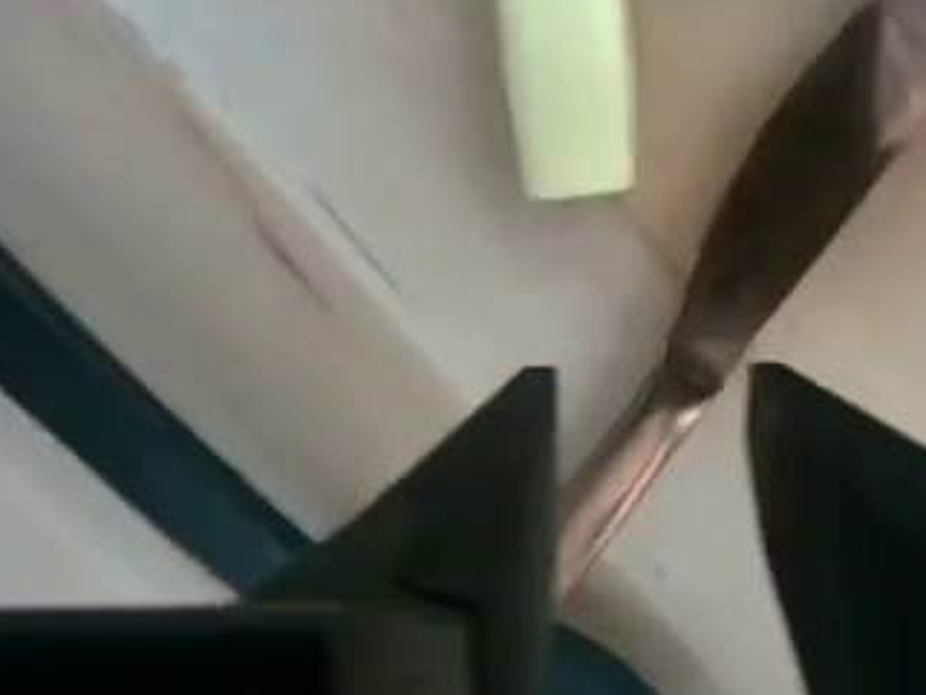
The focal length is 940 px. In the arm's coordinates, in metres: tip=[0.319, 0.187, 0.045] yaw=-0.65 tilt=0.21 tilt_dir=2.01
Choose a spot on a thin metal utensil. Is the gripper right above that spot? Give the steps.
Thin metal utensil: pixel (820, 200)
Going straight down, the gripper lands at: (699, 293)
Offset right in the picture ≈ 0.018 m
Offset up in the picture ≈ 0.016 m
Picture right, in the arm's axes = (cos(yaw), sin(yaw)) = (cos(-0.65), sin(-0.65)) = (0.796, -0.605)
Picture up, in the arm's axes = (-sin(yaw), cos(yaw)) = (0.605, 0.796)
Move = offset right × picture right + offset up × picture up = 0.018 × (0.796, -0.605) + 0.016 × (0.605, 0.796) = (0.024, 0.002) m
Target = tip + move = (0.319, 0.187) + (0.024, 0.002) = (0.343, 0.189) m
Length of the move = √(0.024² + 0.002²) = 0.024 m
Lined up (within 0.02 m)? 0.024 ≥ 0.02, so no
